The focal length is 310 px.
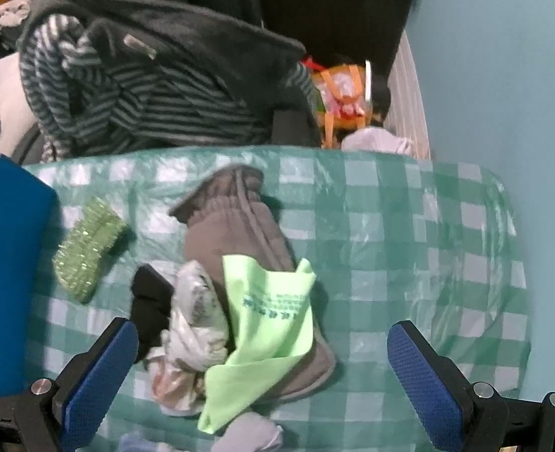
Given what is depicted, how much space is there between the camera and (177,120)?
1.730 ft

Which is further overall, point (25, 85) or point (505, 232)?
point (25, 85)

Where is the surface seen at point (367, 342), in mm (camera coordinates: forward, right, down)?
(268, 85, 109)

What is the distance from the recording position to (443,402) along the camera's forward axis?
6.6 cm

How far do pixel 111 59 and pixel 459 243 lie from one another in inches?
21.58

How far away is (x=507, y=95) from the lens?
330 millimetres

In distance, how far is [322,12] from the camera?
81.4cm

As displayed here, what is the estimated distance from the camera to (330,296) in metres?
0.285

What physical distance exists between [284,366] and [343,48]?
1050 millimetres

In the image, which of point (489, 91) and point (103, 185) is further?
point (489, 91)

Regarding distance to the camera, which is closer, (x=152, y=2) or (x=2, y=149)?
(x=152, y=2)

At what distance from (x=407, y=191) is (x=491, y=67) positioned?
302 millimetres

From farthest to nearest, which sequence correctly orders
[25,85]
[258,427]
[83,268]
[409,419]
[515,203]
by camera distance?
[25,85] > [515,203] > [83,268] > [409,419] > [258,427]

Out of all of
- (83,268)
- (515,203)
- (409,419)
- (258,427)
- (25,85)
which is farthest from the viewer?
(25,85)

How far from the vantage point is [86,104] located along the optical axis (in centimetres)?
48.1

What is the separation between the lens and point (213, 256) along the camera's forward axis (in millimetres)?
248

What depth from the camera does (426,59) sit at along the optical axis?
2.136ft

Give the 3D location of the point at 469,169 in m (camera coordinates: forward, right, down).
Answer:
(0.320, 0.233, -0.070)

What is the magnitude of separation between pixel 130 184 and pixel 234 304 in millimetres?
205

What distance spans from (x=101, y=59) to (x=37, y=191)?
0.795ft

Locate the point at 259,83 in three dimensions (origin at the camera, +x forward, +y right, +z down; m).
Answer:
(0.421, -0.024, -0.209)

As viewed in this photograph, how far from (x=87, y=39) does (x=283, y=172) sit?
373 mm

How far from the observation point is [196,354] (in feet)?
0.691
